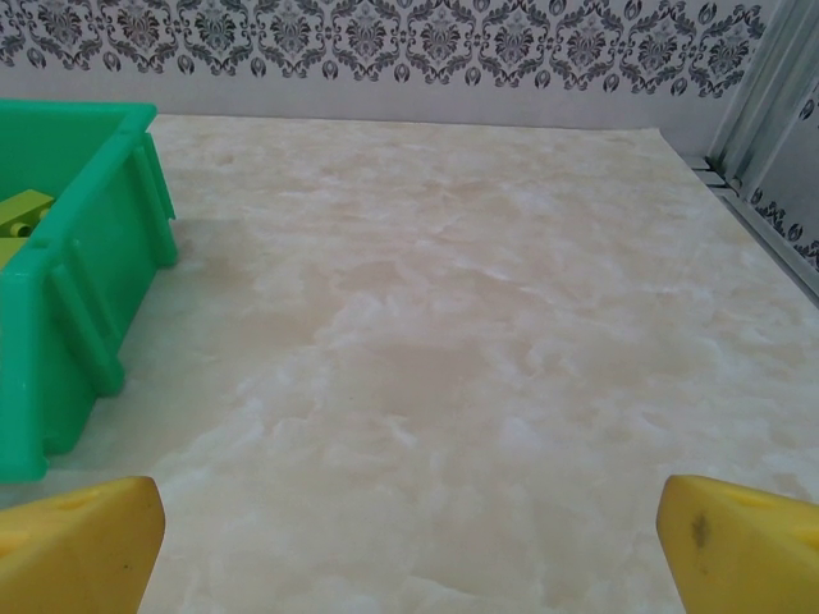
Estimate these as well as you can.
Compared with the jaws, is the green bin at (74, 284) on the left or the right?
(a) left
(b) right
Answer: (a)
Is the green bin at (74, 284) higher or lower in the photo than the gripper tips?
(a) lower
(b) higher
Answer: (b)
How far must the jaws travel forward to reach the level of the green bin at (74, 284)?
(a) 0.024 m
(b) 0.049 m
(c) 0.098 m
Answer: (c)
